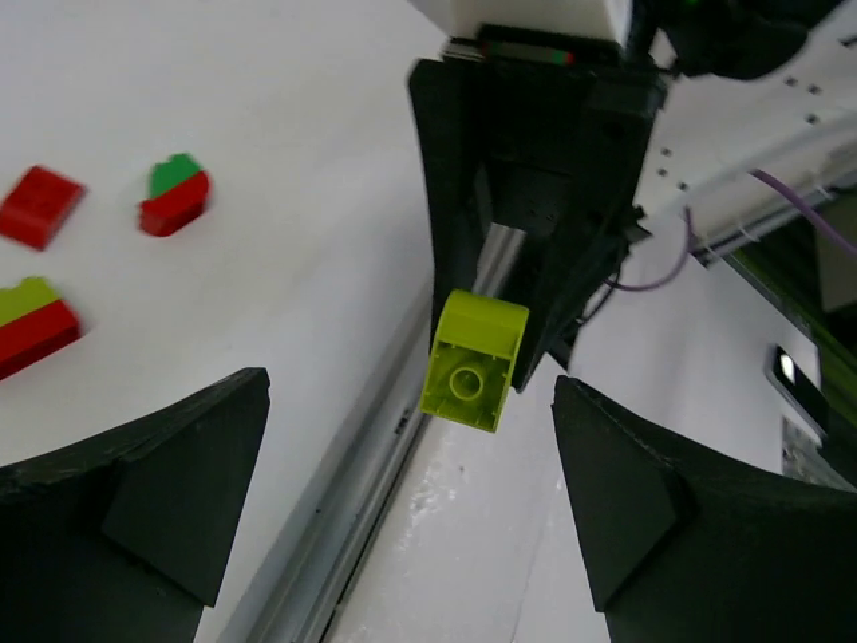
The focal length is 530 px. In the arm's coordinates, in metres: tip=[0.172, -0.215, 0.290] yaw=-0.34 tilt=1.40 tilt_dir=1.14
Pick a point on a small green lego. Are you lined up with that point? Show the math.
Small green lego: pixel (480, 328)
Going straight down, the gripper lands at: (230, 513)
Offset right in the picture ≈ 0.040 m
Offset up in the picture ≈ 0.039 m
Picture right, in the arm's axes = (cos(yaw), sin(yaw)) = (cos(-0.34), sin(-0.34)) = (0.943, -0.333)
Picture up, in the arm's axes = (-sin(yaw), cos(yaw)) = (0.333, 0.943)
Move = offset right * picture right + offset up * picture up = 0.040 * (0.943, -0.333) + 0.039 * (0.333, 0.943) = (0.051, 0.023) m
New position = tip + move = (0.172, -0.215) + (0.051, 0.023) = (0.223, -0.192) m
Length of the move = sqrt(0.051^2 + 0.023^2) = 0.056 m
Lined up (within 0.02 m)? 0.056 >= 0.02, so no
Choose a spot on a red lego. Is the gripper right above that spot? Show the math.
Red lego: pixel (43, 200)
Going straight down, the gripper lands at: (230, 513)
Offset right in the picture ≈ -0.168 m
Offset up in the picture ≈ 0.192 m
Picture right, in the arm's axes = (cos(yaw), sin(yaw)) = (cos(-0.34), sin(-0.34)) = (0.943, -0.333)
Picture up, in the arm's axes = (-sin(yaw), cos(yaw)) = (0.333, 0.943)
Move = offset right * picture right + offset up * picture up = -0.168 * (0.943, -0.333) + 0.192 * (0.333, 0.943) = (-0.094, 0.237) m
New position = tip + move = (0.172, -0.215) + (-0.094, 0.237) = (0.078, 0.022) m
Length of the move = sqrt((-0.094)^2 + 0.237^2) = 0.255 m
Lined up (within 0.02 m)? 0.255 >= 0.02, so no
